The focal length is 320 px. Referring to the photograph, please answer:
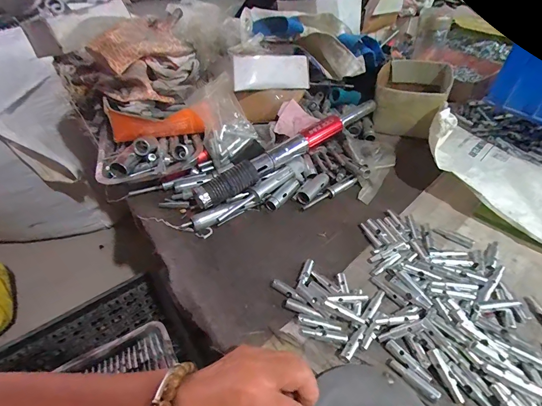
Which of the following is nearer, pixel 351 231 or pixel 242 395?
pixel 242 395

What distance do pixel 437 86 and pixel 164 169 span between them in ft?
1.97

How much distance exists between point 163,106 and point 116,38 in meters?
0.12

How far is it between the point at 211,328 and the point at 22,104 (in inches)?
34.29

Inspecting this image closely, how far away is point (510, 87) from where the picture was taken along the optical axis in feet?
1.82

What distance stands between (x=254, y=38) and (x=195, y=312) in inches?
19.70

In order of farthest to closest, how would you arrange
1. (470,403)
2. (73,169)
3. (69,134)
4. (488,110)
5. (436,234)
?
1. (73,169)
2. (69,134)
3. (488,110)
4. (436,234)
5. (470,403)

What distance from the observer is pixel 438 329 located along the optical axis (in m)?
0.35

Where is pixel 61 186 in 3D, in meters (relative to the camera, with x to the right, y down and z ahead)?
(-0.695, -0.055, 1.054)

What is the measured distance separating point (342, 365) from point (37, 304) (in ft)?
4.23

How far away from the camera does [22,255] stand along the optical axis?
131.7 cm

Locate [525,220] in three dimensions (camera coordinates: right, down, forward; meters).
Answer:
(0.360, 0.025, 0.449)

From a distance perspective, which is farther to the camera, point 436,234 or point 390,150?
point 390,150

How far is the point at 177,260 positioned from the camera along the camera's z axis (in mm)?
430

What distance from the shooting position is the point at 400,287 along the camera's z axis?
0.39m

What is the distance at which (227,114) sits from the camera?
0.58 meters

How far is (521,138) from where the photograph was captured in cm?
60.8

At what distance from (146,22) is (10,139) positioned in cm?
66.1

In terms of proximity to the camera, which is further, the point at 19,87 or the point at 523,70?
the point at 19,87

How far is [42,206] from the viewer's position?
1.09 meters

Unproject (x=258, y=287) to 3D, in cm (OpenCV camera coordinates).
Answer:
(-1.7, 11.0, 41.8)

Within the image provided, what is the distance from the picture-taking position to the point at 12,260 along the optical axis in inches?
51.34

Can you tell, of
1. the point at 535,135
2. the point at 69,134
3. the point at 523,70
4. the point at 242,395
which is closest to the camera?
the point at 242,395
